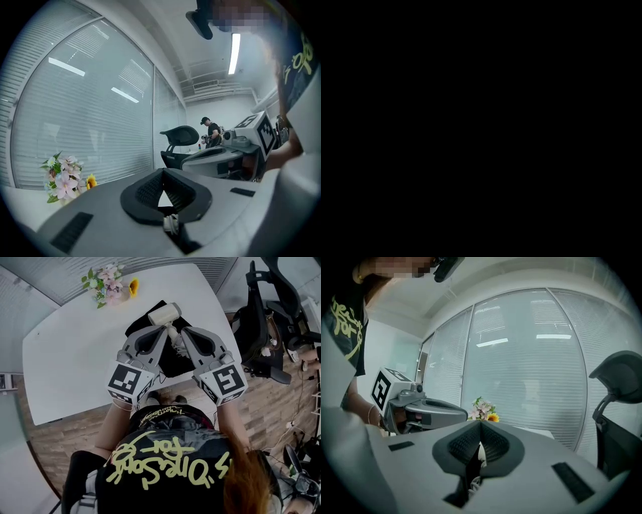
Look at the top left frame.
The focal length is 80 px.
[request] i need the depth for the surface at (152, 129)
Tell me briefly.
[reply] 0.887 metres from the camera.
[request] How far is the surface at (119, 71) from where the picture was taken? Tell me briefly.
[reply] Maybe 0.539 metres.
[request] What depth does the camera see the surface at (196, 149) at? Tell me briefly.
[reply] It's about 2.529 metres away.
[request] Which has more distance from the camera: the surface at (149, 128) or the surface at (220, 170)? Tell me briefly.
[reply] It's the surface at (149, 128).
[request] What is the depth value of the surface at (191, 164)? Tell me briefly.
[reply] That's 0.104 metres.
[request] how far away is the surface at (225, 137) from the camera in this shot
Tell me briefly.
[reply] It's about 0.142 metres away.
